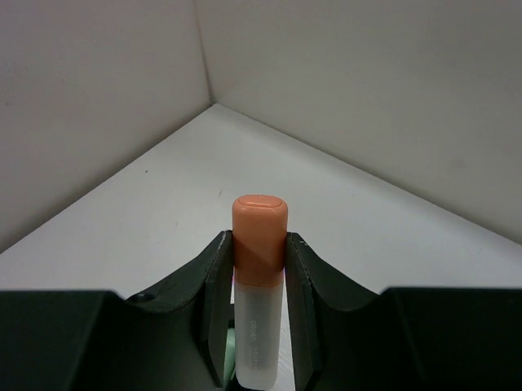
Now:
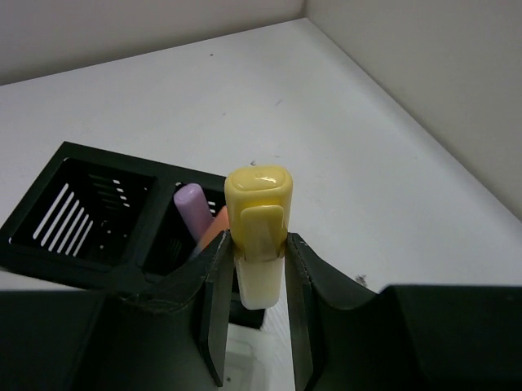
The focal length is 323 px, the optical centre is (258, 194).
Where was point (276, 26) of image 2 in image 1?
[195, 121]
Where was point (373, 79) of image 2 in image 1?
[293, 136]
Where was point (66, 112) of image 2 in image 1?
[33, 280]
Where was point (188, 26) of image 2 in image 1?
[118, 152]
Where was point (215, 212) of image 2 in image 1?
hidden
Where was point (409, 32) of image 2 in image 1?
[303, 95]
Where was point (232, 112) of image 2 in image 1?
[184, 218]
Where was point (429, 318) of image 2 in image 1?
on the gripper
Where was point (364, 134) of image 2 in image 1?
[303, 191]
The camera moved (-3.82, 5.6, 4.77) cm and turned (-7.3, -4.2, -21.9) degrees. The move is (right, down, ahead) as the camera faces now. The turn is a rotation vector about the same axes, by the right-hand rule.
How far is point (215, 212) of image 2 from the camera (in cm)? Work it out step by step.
Same point in image 1: hidden, so can't triangulate
Depth by eye ≈ 27.3 cm
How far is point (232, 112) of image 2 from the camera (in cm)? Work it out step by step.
Same point in image 1: (184, 218)
Lens distortion: small
With the camera's turn undone = (184, 218) rotated by (7.3, 4.2, 21.9) degrees = (212, 153)
Parallax in y = 153 − 112 = 41 px
Pixels from centre = 153 − 194 = -41 px
Depth = (focal length × move down − pixels from centre × move ahead) ÷ parallax = (323 × 5.6 − (-41) × 4.77) ÷ 41 = (1808.8 − (-195.57)) ÷ 41 = 2004.37 ÷ 41 = 48.9 cm
